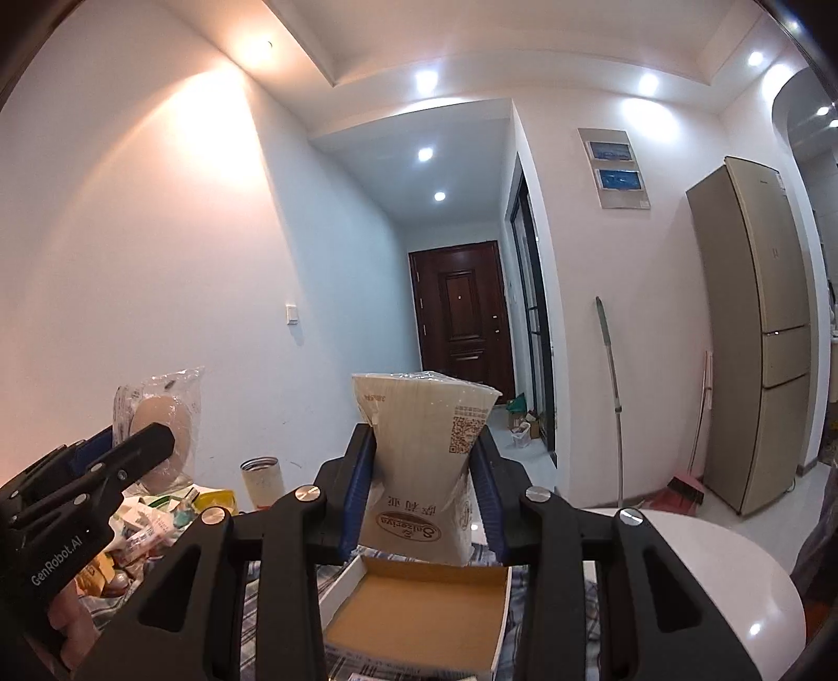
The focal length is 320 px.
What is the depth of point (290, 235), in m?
1.460
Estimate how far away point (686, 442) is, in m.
1.285
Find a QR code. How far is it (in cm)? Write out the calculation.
Location: (464, 429)
Edge pixels: (463, 453), (468, 418)
Size in pixels = √((468 − 463)² + (453 − 418)²) = 35 px
Actual size ≈ 1.1 cm
Depth = focal length × actual size / size in pixels = 320 × 1.1 / 35 = 10.1 cm
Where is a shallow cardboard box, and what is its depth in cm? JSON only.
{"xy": [397, 615], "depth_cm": 33.0}
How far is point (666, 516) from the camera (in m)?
0.402
